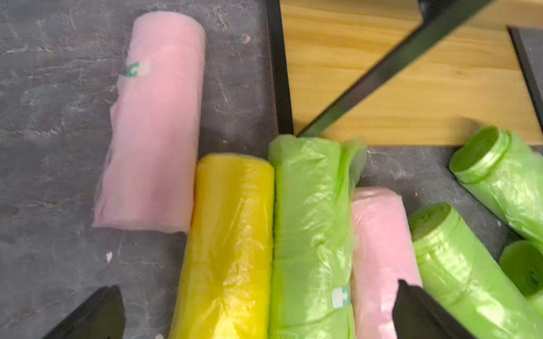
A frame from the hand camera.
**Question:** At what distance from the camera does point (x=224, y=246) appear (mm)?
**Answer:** 181mm.

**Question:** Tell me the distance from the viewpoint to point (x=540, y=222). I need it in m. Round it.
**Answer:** 0.27m.

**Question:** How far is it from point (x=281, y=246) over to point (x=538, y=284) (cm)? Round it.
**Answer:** 22cm.

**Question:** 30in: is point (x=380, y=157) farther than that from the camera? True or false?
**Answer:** False.

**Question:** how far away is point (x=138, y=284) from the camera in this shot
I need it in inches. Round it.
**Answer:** 8in.

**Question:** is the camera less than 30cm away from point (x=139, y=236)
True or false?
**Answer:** True.

